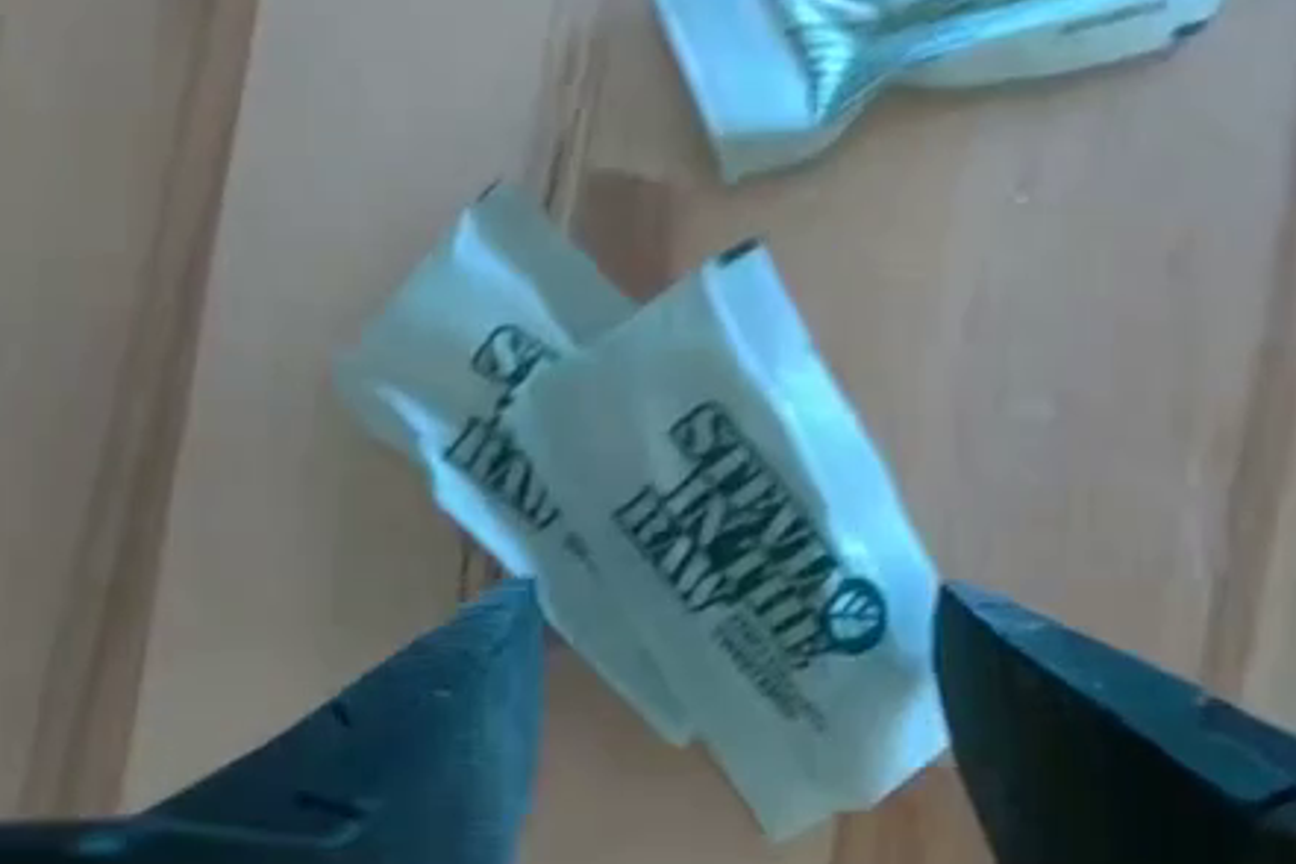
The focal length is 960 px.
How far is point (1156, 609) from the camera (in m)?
0.112
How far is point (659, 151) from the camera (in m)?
0.115
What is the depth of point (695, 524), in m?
0.112
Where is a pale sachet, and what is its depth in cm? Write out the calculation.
Location: (692, 436)
Endpoints: (629, 321), (890, 788)
Span in pixels = √((890 - 629)² + (788 - 321)²) = 535 px
Real span ≈ 6.3 cm
Depth = focal length × real span / span in pixels = 960 × 6.3 / 535 = 11.3 cm
